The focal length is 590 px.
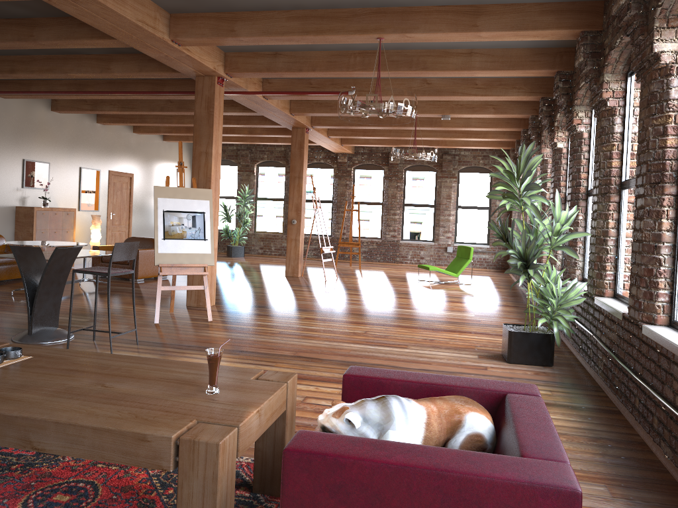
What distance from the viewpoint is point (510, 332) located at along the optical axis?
5487 millimetres

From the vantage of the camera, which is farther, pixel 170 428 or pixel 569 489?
pixel 170 428

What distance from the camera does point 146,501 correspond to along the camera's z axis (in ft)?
8.45

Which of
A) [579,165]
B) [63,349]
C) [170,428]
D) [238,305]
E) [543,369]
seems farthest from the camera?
[238,305]

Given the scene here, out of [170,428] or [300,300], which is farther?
[300,300]

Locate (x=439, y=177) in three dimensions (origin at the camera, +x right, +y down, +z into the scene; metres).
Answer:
(2.79, -1.36, 16.21)

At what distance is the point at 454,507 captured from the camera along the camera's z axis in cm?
167

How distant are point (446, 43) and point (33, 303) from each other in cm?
523

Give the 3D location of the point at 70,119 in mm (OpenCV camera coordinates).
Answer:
(-5594, -2242, 12220)

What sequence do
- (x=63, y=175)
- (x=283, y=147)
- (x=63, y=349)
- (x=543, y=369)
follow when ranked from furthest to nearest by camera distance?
1. (x=283, y=147)
2. (x=63, y=175)
3. (x=543, y=369)
4. (x=63, y=349)

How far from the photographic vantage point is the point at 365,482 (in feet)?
5.66

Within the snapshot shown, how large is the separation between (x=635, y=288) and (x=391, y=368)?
2076mm

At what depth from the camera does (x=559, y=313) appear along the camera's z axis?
5.48 m

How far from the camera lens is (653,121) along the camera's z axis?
393 cm

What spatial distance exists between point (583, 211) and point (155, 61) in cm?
579

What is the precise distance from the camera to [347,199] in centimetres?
1681

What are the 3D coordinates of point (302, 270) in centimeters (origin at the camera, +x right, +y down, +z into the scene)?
(-77, 91, 1235)

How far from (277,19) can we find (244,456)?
4.44 meters

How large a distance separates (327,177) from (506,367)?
481 inches

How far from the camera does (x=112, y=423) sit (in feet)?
6.72

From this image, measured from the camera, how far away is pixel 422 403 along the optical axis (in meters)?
2.27

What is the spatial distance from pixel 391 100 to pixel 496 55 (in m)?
2.15

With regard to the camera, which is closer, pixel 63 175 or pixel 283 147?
pixel 63 175
